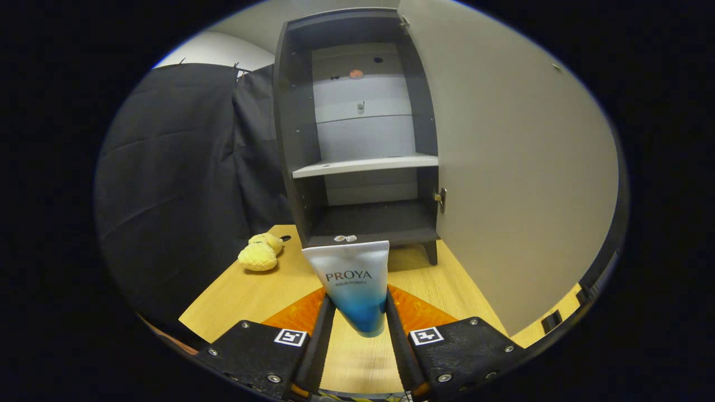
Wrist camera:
Query: Where in the image can you see a yellow plush toy?
Result: (260, 252)
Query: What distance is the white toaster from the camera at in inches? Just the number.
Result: not in view
Query: For this photo, is the point at (362, 273) or the wooden table seen at (251, 296) closer to the camera?
Result: point at (362, 273)
Query: Find the real distance, not the image one, between the point at (345, 199) and the point at (365, 276). (in inches) Just the number.
Result: 21.6
Query: distance from camera to the point at (435, 326) in inches? Just the number.
Result: 2.6
